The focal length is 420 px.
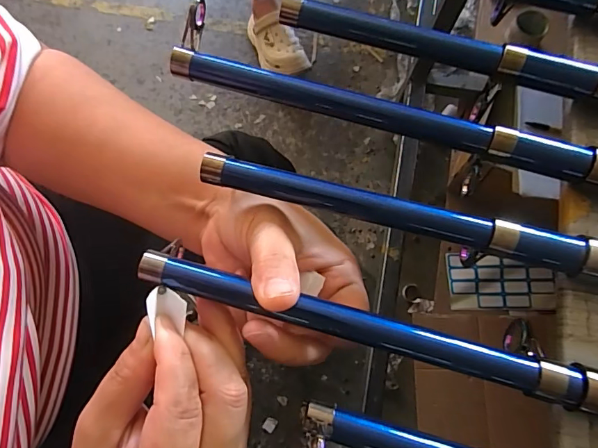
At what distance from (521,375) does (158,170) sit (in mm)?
220

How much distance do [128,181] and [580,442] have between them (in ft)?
0.890

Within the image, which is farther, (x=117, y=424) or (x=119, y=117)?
(x=119, y=117)

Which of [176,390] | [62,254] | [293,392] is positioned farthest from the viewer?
[293,392]

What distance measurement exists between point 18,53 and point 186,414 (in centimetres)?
25.2

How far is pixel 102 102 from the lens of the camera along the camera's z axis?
0.910 feet

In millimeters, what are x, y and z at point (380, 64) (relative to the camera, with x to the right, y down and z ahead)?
(228, -450, 1237)

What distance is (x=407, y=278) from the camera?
1.022 meters

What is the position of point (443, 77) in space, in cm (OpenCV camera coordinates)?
(32.7, -33.2, 99.6)

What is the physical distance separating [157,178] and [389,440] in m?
0.192

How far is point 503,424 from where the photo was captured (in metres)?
0.730

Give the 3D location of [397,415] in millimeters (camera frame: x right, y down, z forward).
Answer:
(219, 428, 922)

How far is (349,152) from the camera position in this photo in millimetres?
1148

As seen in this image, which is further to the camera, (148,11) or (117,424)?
(148,11)

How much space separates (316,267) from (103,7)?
1.382 metres

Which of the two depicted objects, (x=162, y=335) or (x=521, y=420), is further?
(x=521, y=420)

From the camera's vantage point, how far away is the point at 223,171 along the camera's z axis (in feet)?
0.663

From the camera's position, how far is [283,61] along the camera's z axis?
1.118 metres

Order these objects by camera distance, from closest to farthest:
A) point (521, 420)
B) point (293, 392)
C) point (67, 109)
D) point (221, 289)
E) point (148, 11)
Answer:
point (221, 289) < point (67, 109) < point (521, 420) < point (293, 392) < point (148, 11)

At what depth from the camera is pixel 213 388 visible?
167mm

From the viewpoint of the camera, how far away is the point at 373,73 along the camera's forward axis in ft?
4.017

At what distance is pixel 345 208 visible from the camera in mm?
203
